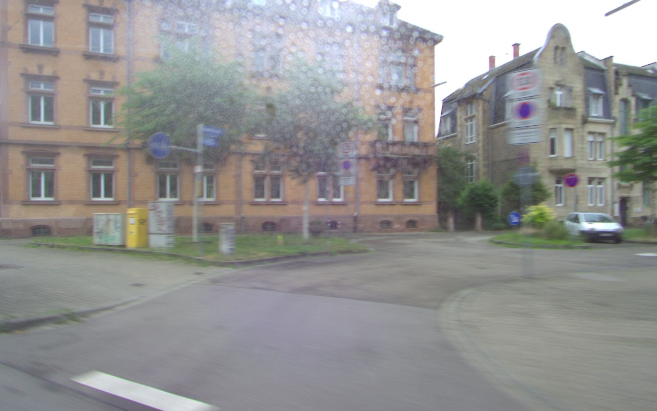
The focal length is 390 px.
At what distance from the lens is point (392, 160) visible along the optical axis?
2629cm

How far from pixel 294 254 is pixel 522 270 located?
21.0 ft

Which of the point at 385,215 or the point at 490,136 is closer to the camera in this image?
the point at 385,215

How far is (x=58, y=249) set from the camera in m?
12.6

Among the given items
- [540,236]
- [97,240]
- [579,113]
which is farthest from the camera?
[579,113]

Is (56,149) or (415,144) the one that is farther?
(415,144)

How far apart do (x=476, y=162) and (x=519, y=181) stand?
649cm

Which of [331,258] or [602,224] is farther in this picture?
[602,224]

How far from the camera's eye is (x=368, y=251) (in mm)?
14057

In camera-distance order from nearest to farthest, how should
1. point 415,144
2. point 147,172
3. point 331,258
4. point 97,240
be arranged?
point 331,258, point 97,240, point 147,172, point 415,144

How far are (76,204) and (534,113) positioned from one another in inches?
819

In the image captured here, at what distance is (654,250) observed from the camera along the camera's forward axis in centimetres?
1667

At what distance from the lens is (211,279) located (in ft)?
27.5

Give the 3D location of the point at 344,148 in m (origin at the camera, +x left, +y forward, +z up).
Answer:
(-0.57, 14.38, 1.99)

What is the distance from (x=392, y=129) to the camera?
86.6ft

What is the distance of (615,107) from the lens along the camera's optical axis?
33.7m

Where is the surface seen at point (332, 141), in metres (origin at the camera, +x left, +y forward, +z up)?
(-0.16, 15.84, 2.46)

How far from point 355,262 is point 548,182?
84.1ft

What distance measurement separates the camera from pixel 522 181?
2980 cm

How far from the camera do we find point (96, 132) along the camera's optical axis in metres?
20.3

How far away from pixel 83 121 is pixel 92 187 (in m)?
3.29

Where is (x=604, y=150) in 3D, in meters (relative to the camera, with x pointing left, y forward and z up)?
(-22.87, 33.53, 4.37)

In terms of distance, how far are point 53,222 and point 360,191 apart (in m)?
17.1
